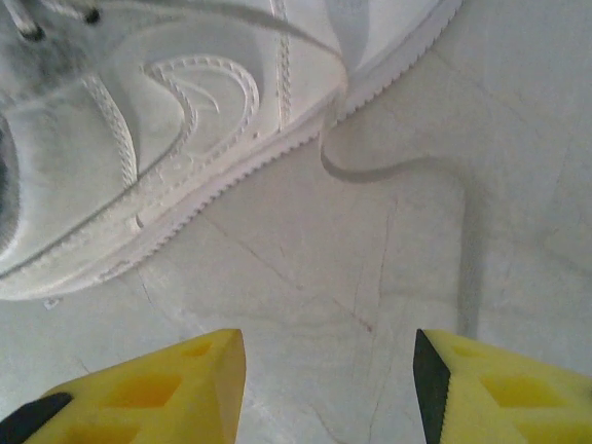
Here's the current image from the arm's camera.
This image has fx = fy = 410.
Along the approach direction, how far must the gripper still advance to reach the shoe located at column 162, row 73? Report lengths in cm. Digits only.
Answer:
4.4
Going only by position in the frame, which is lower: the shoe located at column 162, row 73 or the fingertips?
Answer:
the fingertips
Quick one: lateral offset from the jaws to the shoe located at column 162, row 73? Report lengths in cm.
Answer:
left 4.5
